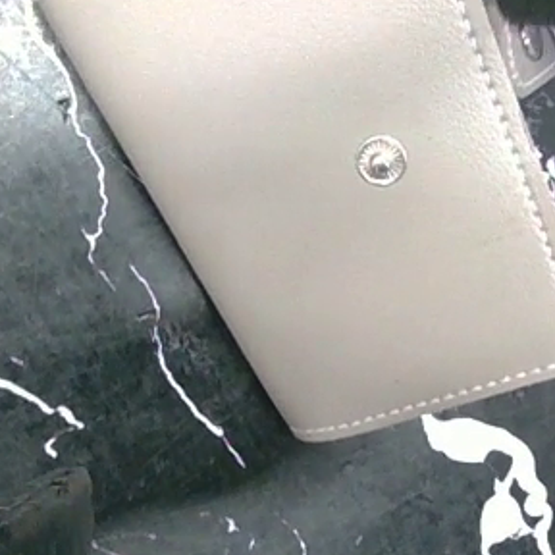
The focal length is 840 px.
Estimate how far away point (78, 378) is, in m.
0.183
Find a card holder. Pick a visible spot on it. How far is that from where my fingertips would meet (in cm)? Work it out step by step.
Where the fingertips would meet: pixel (334, 494), depth ≈ 14.9 cm
Card holder: pixel (280, 49), depth ≈ 14.4 cm
Forward = object depth − fingertip depth = 14.4 − 14.9 = -0.5 cm
Right of the fingertips ≈ -0.9 cm
Down from the fingertips ≈ -7.8 cm
Total distance = √(forward² + right² + down²) = √((-0.5)² + (-0.9)² + (-7.8)²) = 7.9 cm
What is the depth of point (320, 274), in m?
0.162
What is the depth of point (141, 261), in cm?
18.1
